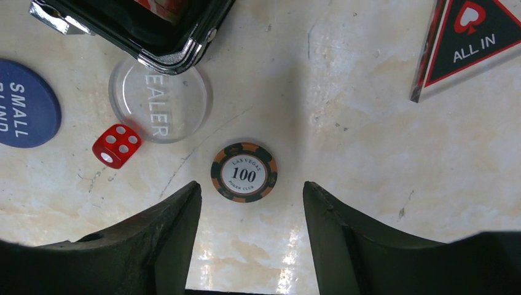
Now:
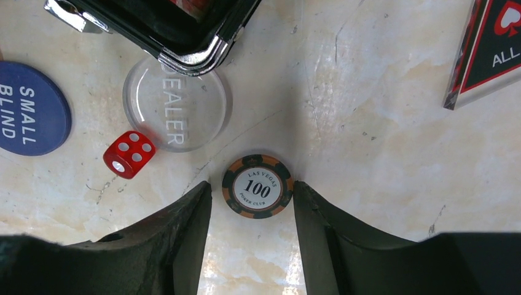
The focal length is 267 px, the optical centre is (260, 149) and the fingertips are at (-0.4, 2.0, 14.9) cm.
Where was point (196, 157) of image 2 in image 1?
[180, 148]
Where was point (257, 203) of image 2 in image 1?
[246, 187]
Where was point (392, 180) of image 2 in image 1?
[365, 168]
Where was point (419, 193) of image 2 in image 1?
[389, 180]
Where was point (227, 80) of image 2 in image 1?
[207, 76]
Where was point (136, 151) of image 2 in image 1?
[123, 143]
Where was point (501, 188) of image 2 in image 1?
[464, 175]
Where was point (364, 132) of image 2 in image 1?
[336, 123]
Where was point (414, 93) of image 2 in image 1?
[382, 86]
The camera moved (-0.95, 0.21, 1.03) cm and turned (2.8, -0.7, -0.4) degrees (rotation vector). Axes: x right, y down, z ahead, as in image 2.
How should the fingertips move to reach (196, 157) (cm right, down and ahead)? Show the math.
Same point in image 1: (180, 148)
Lens distortion: small
With the camera's turn undone = (180, 148) rotated by (-2.8, 0.7, 0.4) degrees = (183, 160)
Disparity in x = 183 - 196 = -13 px
Pixels from centre = 183 - 260 = -77 px
Depth = (focal length × move right - pixels from centre × move ahead) / disparity = (267 × (-0.95) - (-77) × 1.03) / (-13) = (-253.65 - (-79.31)) / (-13) = -174.34 / (-13) = 13.4 cm
Right of the camera = (x - centre x) × depth / focal length = (196 - 260) × 13.4 / 267 = -3.2 cm
Down from the camera = (y - centre y) × depth / focal length = (157 - 149) × 13.4 / 267 = 0.4 cm
From the fingertips = (right, down, depth) - fingertips = (-3.2, 0.4, 13.4) - (-0.4, 2.0, 14.9) = (-2.8, -1.6, -1.5) cm
Between the fingers? no
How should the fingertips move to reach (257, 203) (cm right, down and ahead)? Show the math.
Same point in image 1: (246, 187)
Lens distortion: small
With the camera's turn undone = (246, 187) rotated by (-2.8, 0.7, 0.4) degrees = (249, 200)
Disparity in x = 249 - 257 = -8 px, too small to triangulate
Depth ≈ 15.1 cm
Right of the camera = (x - centre x) × depth / focal length = (257 - 260) × 15.1 / 267 = -0.2 cm
Down from the camera = (y - centre y) × depth / focal length = (203 - 149) × 15.1 / 267 = 3.1 cm
From the fingertips = (right, down, depth) - fingertips = (-0.2, 3.1, 15.1) - (-0.4, 2.0, 14.9) = (0.2, 1.1, 0.2) cm
Between the fingers? yes
